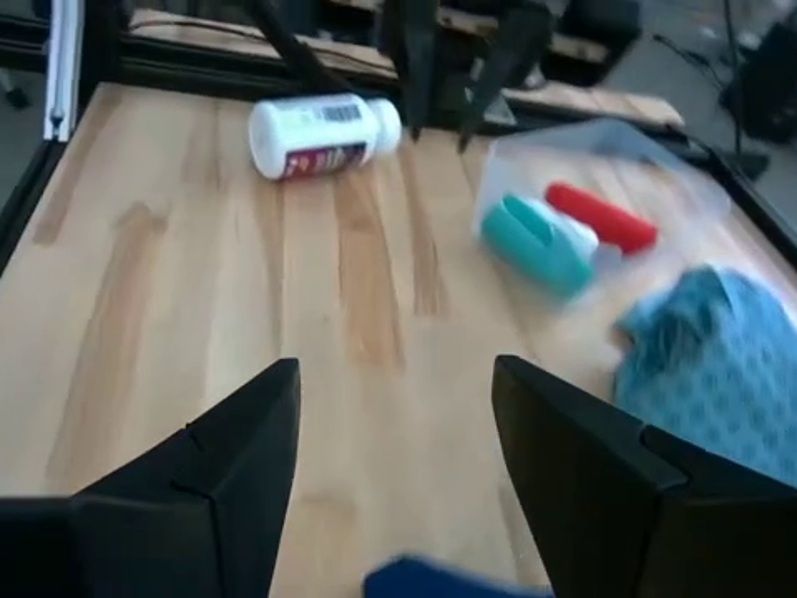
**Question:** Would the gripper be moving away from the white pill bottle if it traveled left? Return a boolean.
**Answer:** False

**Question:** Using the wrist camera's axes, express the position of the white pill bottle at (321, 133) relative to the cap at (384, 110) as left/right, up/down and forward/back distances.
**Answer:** Left: 5.6 cm; down: 3.4 cm; back: 4.1 cm

